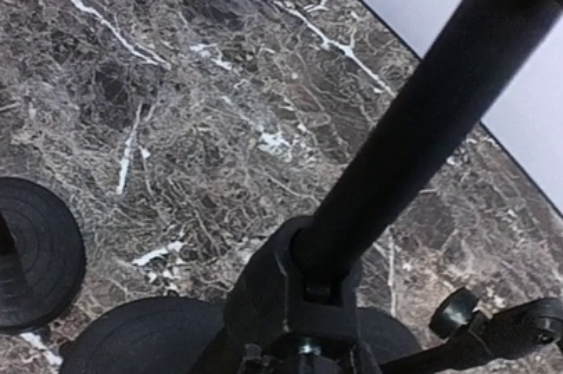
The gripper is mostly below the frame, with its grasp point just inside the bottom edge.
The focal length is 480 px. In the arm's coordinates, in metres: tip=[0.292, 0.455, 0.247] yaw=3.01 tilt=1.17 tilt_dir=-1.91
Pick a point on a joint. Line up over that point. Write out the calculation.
Joint: pixel (305, 299)
Where the gripper would land: (307, 361)
Gap right in the image: about -0.008 m
Gap up in the image: about 0.009 m
Image right, in the arm's axes = (cos(yaw), sin(yaw)) = (cos(3.01), sin(3.01)) = (-0.991, 0.131)
Image up, in the arm's axes = (-sin(yaw), cos(yaw)) = (-0.131, -0.991)
Move = gap right * image right + gap up * image up = -0.008 * (-0.991, 0.131) + 0.009 * (-0.131, -0.991) = (0.007, -0.010) m
New position = tip + move = (0.292, 0.455) + (0.007, -0.010) = (0.299, 0.445) m
Length of the move = sqrt(0.007^2 + (-0.010)^2) = 0.012 m
Lined up already (within 0.02 m)? 0.012 < 0.02, so yes
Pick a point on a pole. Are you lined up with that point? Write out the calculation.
Pole: pixel (429, 119)
Where the gripper would land: (307, 361)
Gap right in the image: about -0.010 m, ignoring height (the point only appears right of the landing spot because of the viewpoint)
Gap up in the image: about 0.020 m
Image right, in the arm's axes = (cos(yaw), sin(yaw)) = (cos(3.01), sin(3.01)) = (-0.991, 0.131)
Image up, in the arm's axes = (-sin(yaw), cos(yaw)) = (-0.131, -0.991)
Move = gap right * image right + gap up * image up = -0.010 * (-0.991, 0.131) + 0.020 * (-0.131, -0.991) = (0.007, -0.021) m
New position = tip + move = (0.292, 0.455) + (0.007, -0.021) = (0.299, 0.434) m
Length of the move = sqrt(0.007^2 + (-0.021)^2) = 0.022 m
Lined up (within 0.02 m)? 0.022 >= 0.02, so no
